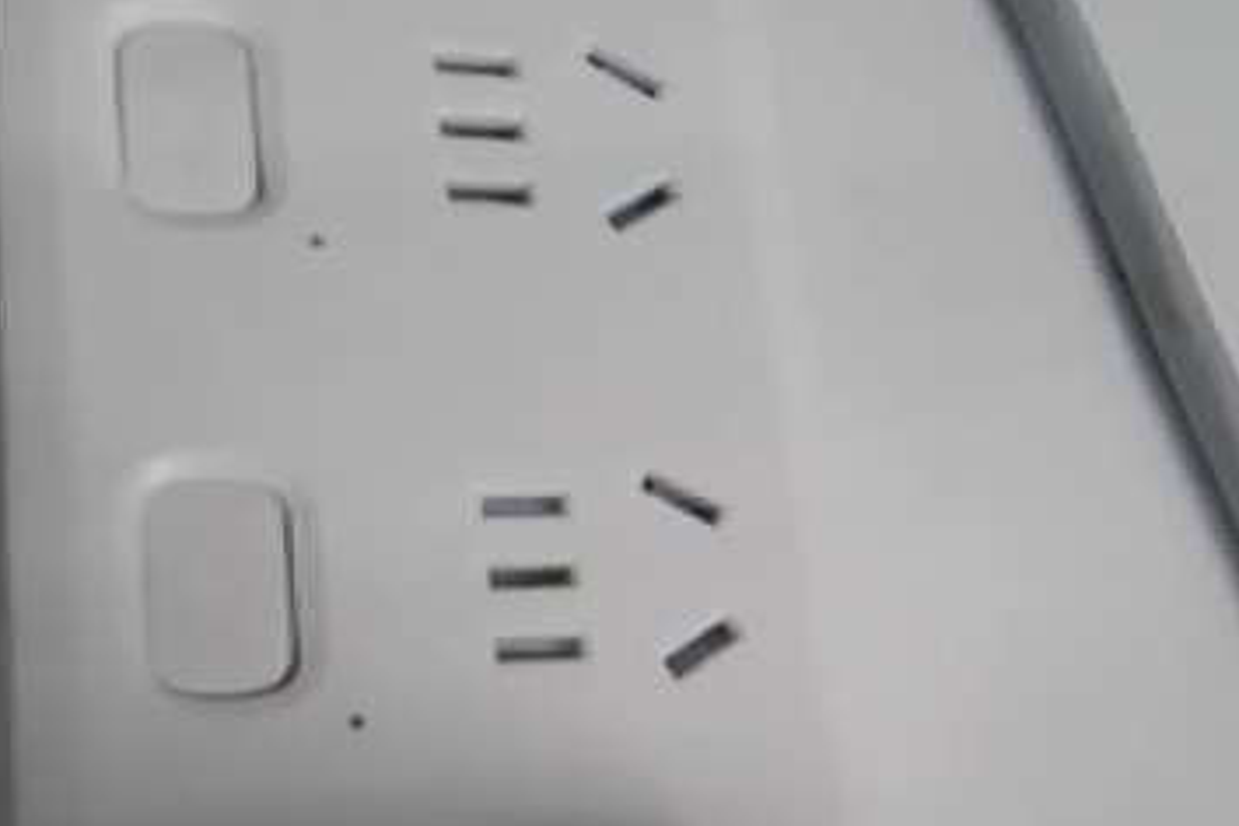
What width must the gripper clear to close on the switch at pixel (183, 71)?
Probably around 1.1 cm.
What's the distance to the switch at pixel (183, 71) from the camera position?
14.0 cm, roughly.
